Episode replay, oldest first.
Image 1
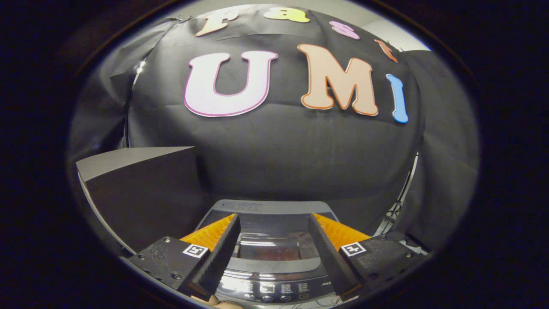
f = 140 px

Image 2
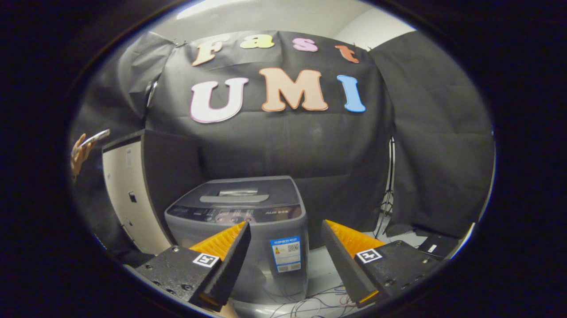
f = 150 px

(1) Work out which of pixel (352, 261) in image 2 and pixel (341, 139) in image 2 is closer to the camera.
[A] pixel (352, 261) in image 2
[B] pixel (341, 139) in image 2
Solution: A
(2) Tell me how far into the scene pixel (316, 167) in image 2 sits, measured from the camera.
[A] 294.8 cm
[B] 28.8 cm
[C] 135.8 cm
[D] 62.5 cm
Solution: D
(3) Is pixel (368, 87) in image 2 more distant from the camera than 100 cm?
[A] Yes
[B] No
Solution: B
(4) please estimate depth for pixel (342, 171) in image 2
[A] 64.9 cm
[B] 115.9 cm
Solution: A
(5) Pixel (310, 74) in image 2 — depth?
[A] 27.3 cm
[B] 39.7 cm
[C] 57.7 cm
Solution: C
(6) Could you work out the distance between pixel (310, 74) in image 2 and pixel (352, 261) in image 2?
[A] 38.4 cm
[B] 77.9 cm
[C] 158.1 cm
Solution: B
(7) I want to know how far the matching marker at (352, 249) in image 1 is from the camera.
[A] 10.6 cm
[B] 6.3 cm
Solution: B
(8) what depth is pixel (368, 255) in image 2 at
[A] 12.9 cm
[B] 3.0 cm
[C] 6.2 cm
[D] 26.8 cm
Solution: C
